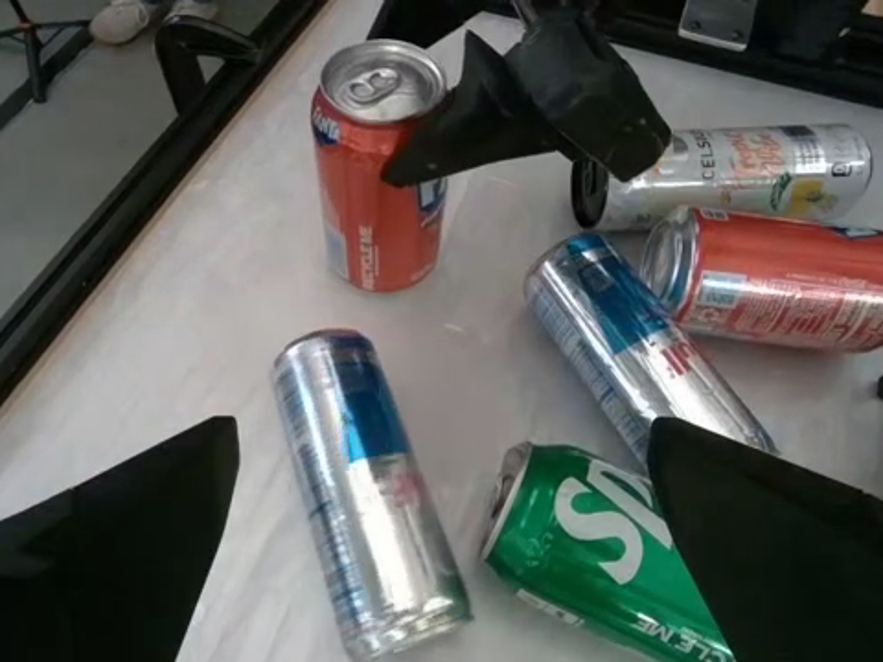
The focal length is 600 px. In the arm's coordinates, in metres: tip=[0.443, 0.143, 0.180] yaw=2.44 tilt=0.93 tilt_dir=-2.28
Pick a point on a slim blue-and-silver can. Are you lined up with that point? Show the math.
Slim blue-and-silver can: pixel (363, 486)
Going straight down, the gripper lands at: (410, 578)
Offset right in the image ≈ -0.018 m
Offset up in the image ≈ 0.035 m
Image right, in the arm's axes = (cos(yaw), sin(yaw)) = (cos(2.44), sin(2.44)) = (-0.764, 0.645)
Image up, in the arm's axes = (-sin(yaw), cos(yaw)) = (-0.645, -0.764)
Move = offset right · image right + offset up · image up = -0.018 · (-0.764, 0.645) + 0.035 · (-0.645, -0.764) = (-0.009, -0.038) m
Goal = tip + move = (0.443, 0.143) + (-0.009, -0.038) = (0.434, 0.105) m
Length of the move = √((-0.009)² + (-0.038)²) = 0.039 m
Lined up (within 0.02 m)? 0.039 ≥ 0.02, so no
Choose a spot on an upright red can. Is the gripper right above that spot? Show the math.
Upright red can: pixel (374, 164)
Going straight down, the gripper lands at: (410, 578)
Offset right in the image ≈ -0.014 m
Offset up in the image ≈ 0.156 m
Image right, in the arm's axes = (cos(yaw), sin(yaw)) = (cos(2.44), sin(2.44)) = (-0.764, 0.645)
Image up, in the arm's axes = (-sin(yaw), cos(yaw)) = (-0.645, -0.764)
Move = offset right · image right + offset up · image up = -0.014 · (-0.764, 0.645) + 0.156 · (-0.645, -0.764) = (-0.090, -0.128) m
Goal = tip + move = (0.443, 0.143) + (-0.090, -0.128) = (0.353, 0.015) m
Length of the move = √((-0.090)² + (-0.128)²) = 0.156 m
Lined up (within 0.02 m)? 0.156 ≥ 0.02, so no
